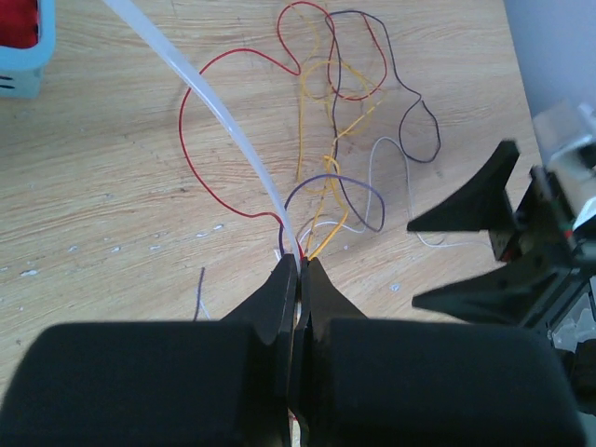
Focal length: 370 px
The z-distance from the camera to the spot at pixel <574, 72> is 63.8 cm.
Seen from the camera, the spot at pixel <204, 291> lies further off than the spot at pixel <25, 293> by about 6.5 cm.
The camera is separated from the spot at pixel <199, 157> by 30.4 cm.
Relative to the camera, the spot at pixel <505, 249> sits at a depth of 32.1 cm.
